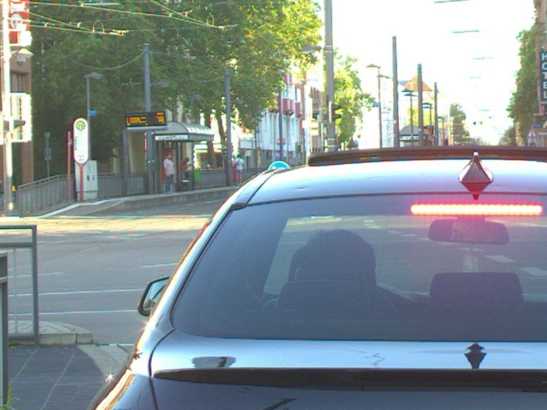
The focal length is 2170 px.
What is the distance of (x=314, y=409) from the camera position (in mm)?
3987

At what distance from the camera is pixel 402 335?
13.3 ft

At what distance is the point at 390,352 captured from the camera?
158 inches

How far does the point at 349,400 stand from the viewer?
13.1 ft

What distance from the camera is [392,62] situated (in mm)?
76801

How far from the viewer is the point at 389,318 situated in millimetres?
4054

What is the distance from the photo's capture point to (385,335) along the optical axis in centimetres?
404

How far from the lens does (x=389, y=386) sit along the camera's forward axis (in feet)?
13.3
